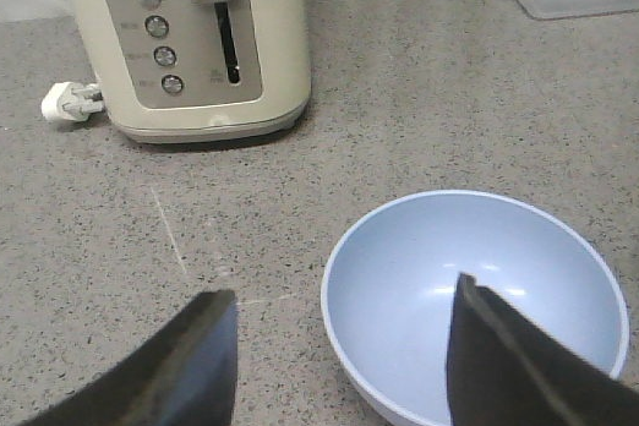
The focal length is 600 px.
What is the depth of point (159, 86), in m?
0.40
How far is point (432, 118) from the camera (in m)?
0.46
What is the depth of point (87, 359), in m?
0.32
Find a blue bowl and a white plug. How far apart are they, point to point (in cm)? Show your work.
Blue bowl: at (396, 263), depth ≈ 32.5 cm
White plug: at (70, 100), depth ≈ 45.5 cm
Offset in the image plane ≈ 25.6 cm
Depth offset = 45.5 - 32.5 = 13.0 cm
Total distance = sqrt(offset in the image plane^2 + depth offset^2) = sqrt(25.6^2 + 13.0^2) = 28.7 cm
